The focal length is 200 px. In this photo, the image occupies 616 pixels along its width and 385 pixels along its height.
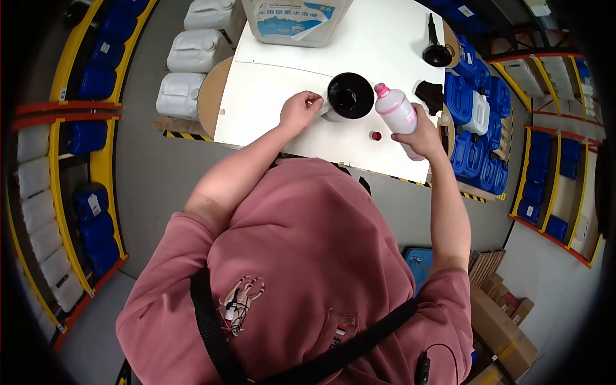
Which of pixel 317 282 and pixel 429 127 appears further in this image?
pixel 429 127

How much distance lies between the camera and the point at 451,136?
30.20 inches

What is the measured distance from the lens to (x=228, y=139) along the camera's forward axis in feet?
3.729

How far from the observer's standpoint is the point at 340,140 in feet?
2.289

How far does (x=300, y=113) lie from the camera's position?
41.8 cm

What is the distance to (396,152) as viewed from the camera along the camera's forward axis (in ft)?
2.411

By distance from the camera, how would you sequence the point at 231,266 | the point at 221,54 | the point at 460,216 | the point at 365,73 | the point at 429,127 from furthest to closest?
1. the point at 221,54
2. the point at 365,73
3. the point at 429,127
4. the point at 460,216
5. the point at 231,266

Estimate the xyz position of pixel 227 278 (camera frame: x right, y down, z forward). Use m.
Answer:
(-0.076, 0.082, 0.156)

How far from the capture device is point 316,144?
69.0 cm

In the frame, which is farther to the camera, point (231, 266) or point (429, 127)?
point (429, 127)

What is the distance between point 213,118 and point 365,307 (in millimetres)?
706

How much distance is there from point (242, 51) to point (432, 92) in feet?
2.629

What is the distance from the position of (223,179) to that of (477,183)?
5.321 ft

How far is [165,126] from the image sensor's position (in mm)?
1108

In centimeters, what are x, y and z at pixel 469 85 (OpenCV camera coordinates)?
(103.1, -66.9, 83.4)

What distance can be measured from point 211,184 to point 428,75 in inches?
36.55

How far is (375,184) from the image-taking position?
5.307ft

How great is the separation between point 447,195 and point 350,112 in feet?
1.193

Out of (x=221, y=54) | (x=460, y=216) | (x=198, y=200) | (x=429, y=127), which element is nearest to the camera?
(x=198, y=200)

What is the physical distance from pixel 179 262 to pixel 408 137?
0.475 meters

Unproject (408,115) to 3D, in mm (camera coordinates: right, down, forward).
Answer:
(222, -167, 387)

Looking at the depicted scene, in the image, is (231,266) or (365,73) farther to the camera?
(365,73)

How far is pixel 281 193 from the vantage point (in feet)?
0.952
